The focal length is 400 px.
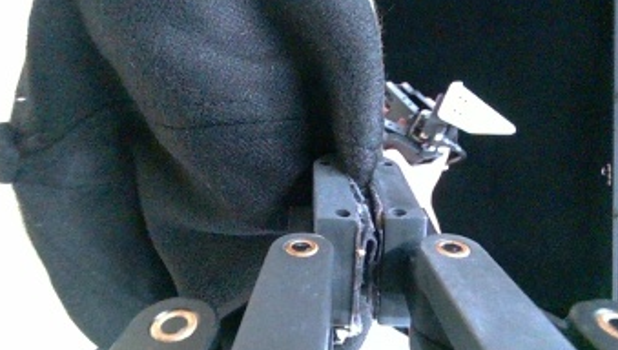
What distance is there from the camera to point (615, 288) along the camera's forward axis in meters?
1.168

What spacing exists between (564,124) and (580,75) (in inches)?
5.74

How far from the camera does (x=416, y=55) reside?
1.319 meters

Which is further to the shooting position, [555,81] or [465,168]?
[465,168]

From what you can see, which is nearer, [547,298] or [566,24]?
[566,24]

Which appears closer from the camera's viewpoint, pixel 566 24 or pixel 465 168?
pixel 566 24

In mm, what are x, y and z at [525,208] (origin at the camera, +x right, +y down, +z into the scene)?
(713, 111, 1279)

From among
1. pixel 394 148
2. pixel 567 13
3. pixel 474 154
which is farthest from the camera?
pixel 474 154

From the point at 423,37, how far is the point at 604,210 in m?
0.769

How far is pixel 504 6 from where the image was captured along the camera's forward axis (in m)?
1.151

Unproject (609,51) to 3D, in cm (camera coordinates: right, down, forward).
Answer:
(82.7, -33.9, 105.2)

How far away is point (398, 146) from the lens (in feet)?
1.418

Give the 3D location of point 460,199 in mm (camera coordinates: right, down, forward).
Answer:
(535, 87, 1385)

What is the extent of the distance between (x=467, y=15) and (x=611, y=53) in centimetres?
40.6

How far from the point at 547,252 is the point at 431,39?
802 millimetres

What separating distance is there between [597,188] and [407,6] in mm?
817

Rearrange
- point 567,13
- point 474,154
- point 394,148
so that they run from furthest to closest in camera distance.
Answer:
point 474,154 → point 567,13 → point 394,148

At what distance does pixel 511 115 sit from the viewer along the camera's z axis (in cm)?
121.8

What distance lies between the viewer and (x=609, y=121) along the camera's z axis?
109.0 cm

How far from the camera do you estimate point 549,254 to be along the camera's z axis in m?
1.281

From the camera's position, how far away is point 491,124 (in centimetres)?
42.2

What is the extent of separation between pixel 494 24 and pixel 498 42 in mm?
56

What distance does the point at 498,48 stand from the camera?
1.187m
